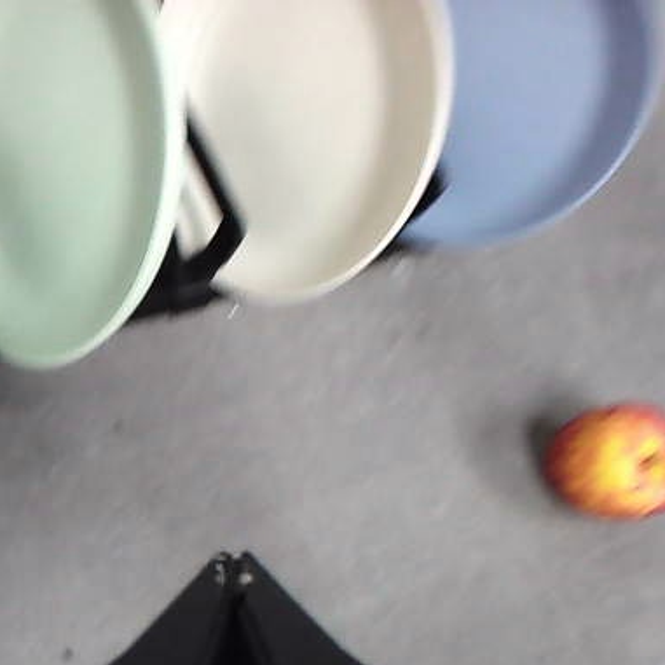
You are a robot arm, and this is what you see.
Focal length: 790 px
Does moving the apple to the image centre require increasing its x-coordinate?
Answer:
No
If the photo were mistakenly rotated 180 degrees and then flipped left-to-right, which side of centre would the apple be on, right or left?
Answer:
Right
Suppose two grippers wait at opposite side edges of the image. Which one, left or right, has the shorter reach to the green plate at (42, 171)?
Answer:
Left
